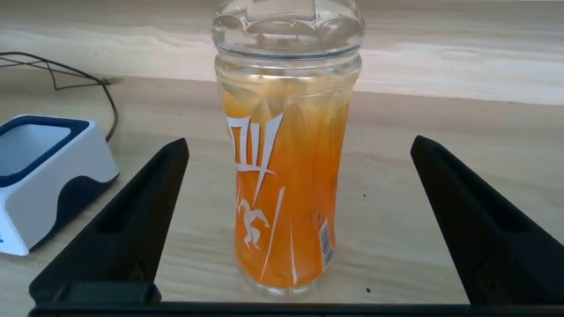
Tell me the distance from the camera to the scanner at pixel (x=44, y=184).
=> About 22.5 centimeters
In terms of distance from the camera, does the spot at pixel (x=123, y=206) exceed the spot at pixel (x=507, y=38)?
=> No
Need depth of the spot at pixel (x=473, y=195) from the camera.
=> About 9.0 centimeters
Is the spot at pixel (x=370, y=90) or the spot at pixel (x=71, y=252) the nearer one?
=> The spot at pixel (x=71, y=252)
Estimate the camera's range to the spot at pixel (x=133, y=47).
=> About 57.7 centimeters
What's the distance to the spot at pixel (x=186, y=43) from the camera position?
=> About 54.7 centimeters
